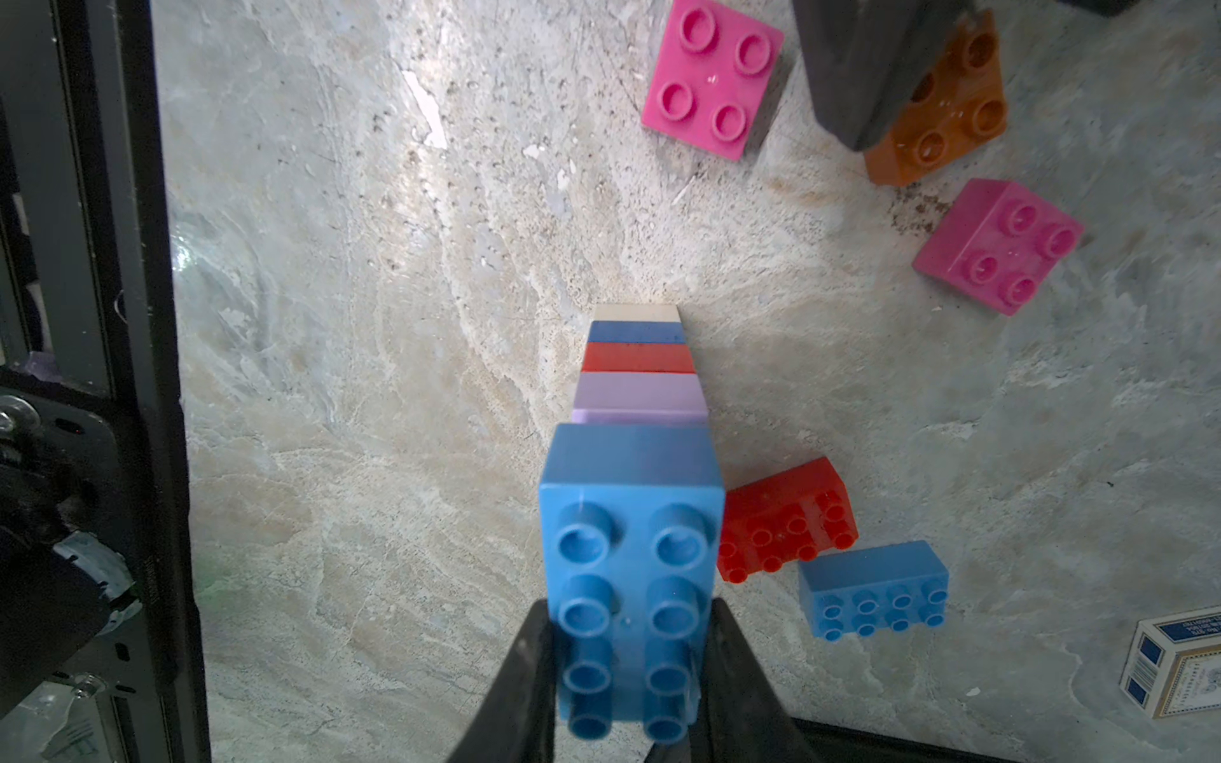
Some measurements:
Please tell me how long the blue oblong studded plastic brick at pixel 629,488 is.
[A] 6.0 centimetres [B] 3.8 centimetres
A
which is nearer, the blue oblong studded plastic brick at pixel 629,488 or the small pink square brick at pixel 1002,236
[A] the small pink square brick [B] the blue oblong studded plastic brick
B
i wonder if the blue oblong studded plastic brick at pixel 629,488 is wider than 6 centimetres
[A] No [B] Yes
A
